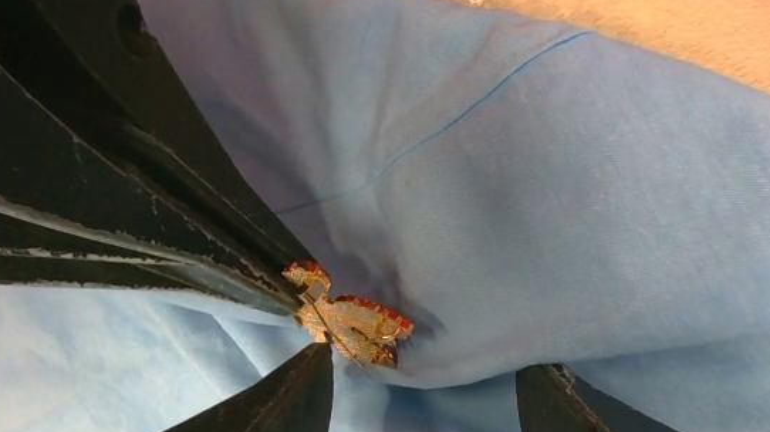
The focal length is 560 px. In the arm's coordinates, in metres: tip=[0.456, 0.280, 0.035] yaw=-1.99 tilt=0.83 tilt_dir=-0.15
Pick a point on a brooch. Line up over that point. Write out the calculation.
Brooch: at (348, 320)
Where the gripper would land: (426, 353)
Gap right in the image ~ -0.020 m
Gap up in the image ~ 0.009 m
Image right, in the arm's axes = (cos(yaw), sin(yaw)) = (cos(-1.99), sin(-1.99)) = (-0.407, -0.913)
Image up, in the arm's axes = (-sin(yaw), cos(yaw)) = (0.913, -0.407)
Move = gap right * image right + gap up * image up = -0.020 * (-0.407, -0.913) + 0.009 * (0.913, -0.407) = (0.016, 0.015) m
Target = tip + move = (0.456, 0.280) + (0.016, 0.015) = (0.472, 0.295) m
Length of the move = sqrt(0.016**2 + 0.015**2) = 0.022 m
Lined up already (within 0.02 m)? 0.022 >= 0.02, so no
